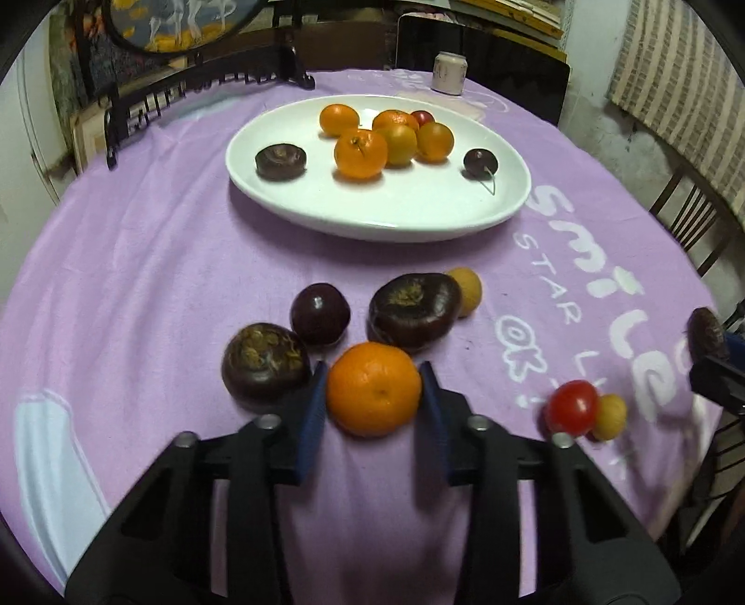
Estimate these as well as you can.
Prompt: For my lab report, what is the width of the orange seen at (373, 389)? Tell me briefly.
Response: Roughly 3.7 cm.

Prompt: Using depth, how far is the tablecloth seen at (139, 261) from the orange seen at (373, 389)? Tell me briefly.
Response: Around 18.5 cm, point to point.

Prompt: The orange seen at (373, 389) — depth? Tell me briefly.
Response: The camera is 9.9 cm from the orange seen at (373, 389).

